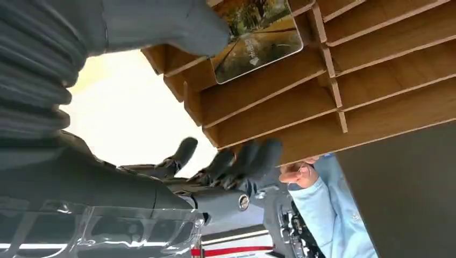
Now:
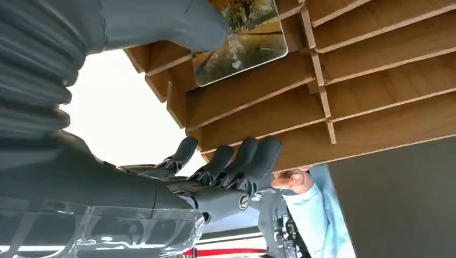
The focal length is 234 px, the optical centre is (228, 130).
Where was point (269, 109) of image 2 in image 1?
[281, 103]
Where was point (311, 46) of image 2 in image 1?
[322, 40]
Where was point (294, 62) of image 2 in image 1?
[305, 56]
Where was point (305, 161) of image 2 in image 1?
[315, 151]
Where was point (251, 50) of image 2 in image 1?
[267, 47]
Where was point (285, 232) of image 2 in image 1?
[291, 228]
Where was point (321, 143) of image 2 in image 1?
[332, 132]
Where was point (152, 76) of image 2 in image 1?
[170, 77]
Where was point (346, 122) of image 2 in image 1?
[357, 110]
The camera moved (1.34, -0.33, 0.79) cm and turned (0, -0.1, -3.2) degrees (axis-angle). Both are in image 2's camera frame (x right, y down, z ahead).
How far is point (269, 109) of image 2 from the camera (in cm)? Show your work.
Match in image 1: (281, 103)
Lens distortion: small
Without the rotation = (281, 103) rotated by (0, 0.1, 3.2) degrees = (283, 106)
Shift in x = 283 − 269 = 14 px
Pixels from centre = 283 − 228 = 55 px
Depth = (focal length × move right − pixels from centre × move ahead) ÷ shift = (234 × 1.34 − 55 × 0.79) ÷ 14 = (313.56 − 43.45) ÷ 14 = 270.11 ÷ 14 = 19.3 cm
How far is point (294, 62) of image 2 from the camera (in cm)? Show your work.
Match in image 1: (305, 56)
Lens distortion: small
Without the rotation = (305, 56) rotated by (0, 0.1, 3.2) degrees = (309, 60)
Shift in x = 309 − 294 = 15 px
Pixels from centre = 309 − 228 = 81 px
Depth = (focal length × move right − pixels from centre × move ahead) ÷ shift = (234 × 1.34 − 81 × 0.79) ÷ 15 = (313.56 − 63.99) ÷ 15 = 249.57 ÷ 15 = 16.6 cm
